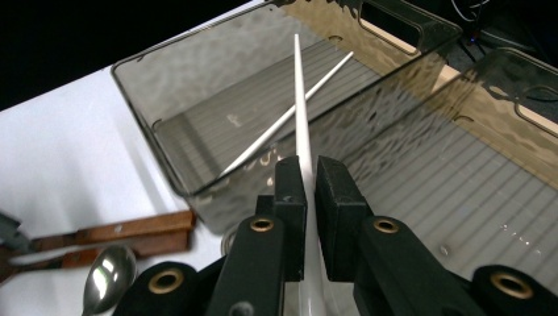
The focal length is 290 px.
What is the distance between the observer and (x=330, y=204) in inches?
2.99

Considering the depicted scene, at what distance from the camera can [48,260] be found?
0.738ft

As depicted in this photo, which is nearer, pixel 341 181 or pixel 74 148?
pixel 341 181

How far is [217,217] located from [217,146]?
0.095 meters

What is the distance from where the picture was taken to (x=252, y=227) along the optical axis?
0.068 metres

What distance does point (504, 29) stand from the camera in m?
1.276

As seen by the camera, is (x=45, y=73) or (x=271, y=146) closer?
(x=271, y=146)

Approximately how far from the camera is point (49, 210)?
0.838ft

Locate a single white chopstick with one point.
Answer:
[302,112]

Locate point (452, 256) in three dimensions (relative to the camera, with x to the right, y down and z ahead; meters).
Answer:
(0.126, 0.071, 0.206)

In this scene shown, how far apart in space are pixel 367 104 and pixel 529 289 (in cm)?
18.1

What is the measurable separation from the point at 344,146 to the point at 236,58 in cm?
15.3

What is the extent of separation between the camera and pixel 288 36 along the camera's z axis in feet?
1.083

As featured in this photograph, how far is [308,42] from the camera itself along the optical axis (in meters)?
0.352

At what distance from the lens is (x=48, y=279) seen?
220 millimetres

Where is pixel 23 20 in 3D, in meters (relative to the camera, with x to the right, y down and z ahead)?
(-0.337, -0.181, 0.375)

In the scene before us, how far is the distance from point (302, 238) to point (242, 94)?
262 mm

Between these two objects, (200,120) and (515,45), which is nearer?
(200,120)
